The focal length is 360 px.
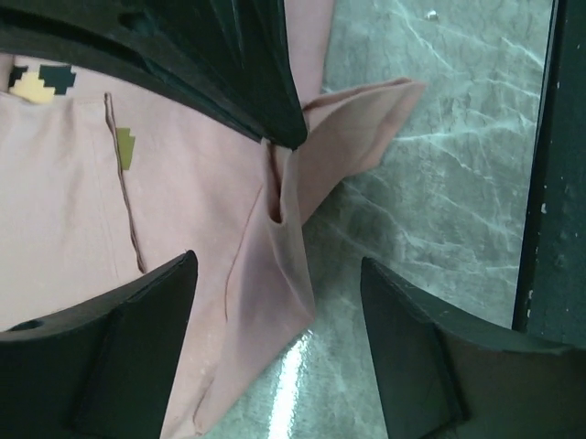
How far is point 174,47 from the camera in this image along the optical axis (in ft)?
0.321

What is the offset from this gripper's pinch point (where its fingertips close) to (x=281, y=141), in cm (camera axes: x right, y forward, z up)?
(0.2, -0.7, 5.0)

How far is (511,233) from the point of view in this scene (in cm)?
21.7

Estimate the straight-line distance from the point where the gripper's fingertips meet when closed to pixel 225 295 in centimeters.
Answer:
11.6

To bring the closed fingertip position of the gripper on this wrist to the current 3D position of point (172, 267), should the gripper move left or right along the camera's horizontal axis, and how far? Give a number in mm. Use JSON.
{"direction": "left", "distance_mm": 36}

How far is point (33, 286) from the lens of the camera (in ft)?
0.947

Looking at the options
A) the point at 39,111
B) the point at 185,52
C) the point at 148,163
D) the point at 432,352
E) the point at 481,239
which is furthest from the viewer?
the point at 39,111

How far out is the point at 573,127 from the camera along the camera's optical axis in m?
0.216

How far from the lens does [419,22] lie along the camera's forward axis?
0.814ft

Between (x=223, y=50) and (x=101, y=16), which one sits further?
(x=223, y=50)

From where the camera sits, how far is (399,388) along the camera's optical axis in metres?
0.095

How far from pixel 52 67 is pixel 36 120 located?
0.052 meters

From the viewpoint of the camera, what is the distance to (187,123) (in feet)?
0.912

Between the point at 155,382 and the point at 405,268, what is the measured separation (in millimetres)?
168

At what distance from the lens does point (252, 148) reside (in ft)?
0.860

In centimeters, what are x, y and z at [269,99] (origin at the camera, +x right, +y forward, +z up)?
(-0.8, 13.2, 4.5)

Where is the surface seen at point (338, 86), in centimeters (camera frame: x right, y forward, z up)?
(3.3, 25.6, 9.7)

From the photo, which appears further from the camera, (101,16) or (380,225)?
(380,225)

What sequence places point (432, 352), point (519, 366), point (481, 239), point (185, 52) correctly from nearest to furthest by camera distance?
point (519, 366) < point (432, 352) < point (185, 52) < point (481, 239)

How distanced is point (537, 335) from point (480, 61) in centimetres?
17.6

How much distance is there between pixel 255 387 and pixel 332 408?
5.3 centimetres

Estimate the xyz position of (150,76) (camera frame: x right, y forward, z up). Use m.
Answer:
(-0.044, 0.112, 0.046)

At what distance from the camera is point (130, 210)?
27.9 centimetres

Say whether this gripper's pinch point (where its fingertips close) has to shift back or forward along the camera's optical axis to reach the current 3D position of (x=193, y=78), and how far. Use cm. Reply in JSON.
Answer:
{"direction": "back", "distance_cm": 3.8}

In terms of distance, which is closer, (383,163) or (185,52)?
(185,52)

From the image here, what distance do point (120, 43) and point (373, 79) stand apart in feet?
0.624

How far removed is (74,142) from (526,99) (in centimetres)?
33.9
